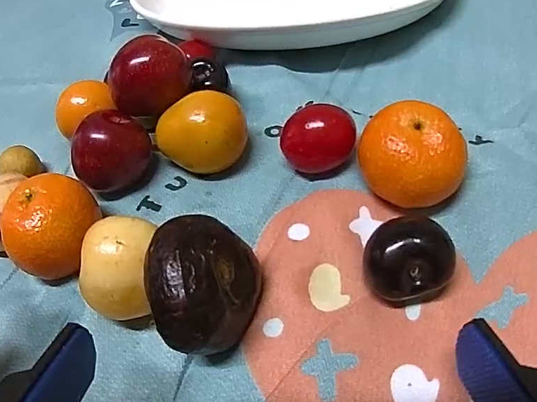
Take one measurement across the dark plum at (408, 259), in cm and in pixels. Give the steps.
Real span ≈ 3.2 cm
Opposite edges: (363, 271), (455, 248)
Span in the image = √((455 - 363)² + (271 - 248)²) = 95 px
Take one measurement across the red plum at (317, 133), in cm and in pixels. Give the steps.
Real span ≈ 3.1 cm
Opposite edges: (317, 103), (317, 176)
Span in the image = 176 - 103 = 73 px
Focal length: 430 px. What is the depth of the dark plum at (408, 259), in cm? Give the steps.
Distance = focal length · real span / span in the image = 430 · 3.2 / 95 = 14.5 cm
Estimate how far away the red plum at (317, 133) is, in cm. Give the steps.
Distance = focal length · real span / span in the image = 430 · 3.1 / 73 = 18.3 cm
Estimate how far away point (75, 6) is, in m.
0.375
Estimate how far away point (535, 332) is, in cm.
12.1
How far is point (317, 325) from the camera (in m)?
0.140
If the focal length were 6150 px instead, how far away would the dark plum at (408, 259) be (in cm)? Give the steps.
Distance = focal length · real span / span in the image = 6150 · 3.2 / 95 = 207.2 cm
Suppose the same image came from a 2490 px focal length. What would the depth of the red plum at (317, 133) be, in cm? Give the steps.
Distance = focal length · real span / span in the image = 2490 · 3.1 / 73 = 105.7 cm
